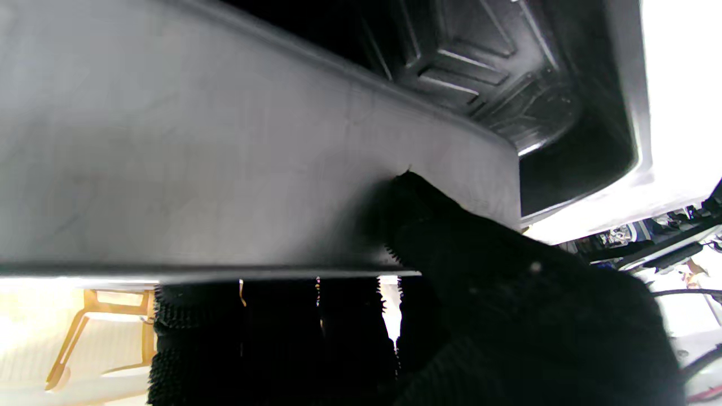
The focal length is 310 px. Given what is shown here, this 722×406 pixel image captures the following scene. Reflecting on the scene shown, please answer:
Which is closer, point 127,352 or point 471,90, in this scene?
point 471,90

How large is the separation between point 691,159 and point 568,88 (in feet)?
1.05

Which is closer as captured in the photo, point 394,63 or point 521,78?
point 394,63

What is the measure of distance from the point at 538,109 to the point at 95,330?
88.5 centimetres

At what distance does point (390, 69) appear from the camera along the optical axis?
0.17 metres

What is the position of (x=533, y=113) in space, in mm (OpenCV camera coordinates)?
(131, -68, 224)

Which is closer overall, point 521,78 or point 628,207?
point 521,78

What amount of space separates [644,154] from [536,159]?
0.333 feet

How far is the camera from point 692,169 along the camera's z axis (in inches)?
15.93

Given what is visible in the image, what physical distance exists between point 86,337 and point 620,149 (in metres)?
0.92

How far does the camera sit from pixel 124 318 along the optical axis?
2.322ft

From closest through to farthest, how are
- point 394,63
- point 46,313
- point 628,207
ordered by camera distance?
point 394,63
point 628,207
point 46,313

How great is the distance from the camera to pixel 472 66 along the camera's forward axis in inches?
6.81

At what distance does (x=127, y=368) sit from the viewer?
675mm

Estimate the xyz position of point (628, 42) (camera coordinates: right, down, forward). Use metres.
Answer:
(0.099, -0.059, 0.109)

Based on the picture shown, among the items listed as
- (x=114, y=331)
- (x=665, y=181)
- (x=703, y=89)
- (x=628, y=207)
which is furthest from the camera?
(x=114, y=331)

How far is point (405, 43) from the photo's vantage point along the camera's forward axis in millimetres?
153

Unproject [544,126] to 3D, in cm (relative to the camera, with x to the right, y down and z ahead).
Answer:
(14.9, -6.3, 24.1)

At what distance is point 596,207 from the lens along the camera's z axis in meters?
0.50

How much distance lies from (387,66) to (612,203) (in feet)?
1.72

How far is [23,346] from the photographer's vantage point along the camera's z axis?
560 mm

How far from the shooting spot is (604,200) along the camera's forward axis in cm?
46.6

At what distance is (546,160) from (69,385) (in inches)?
34.85
